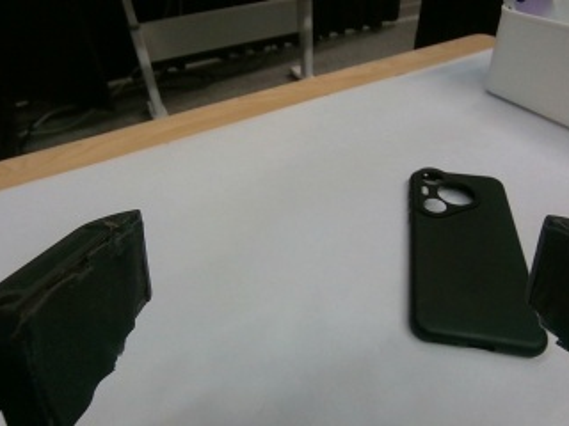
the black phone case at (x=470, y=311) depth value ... 234 millimeters
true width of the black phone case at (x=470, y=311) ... 76 millimeters
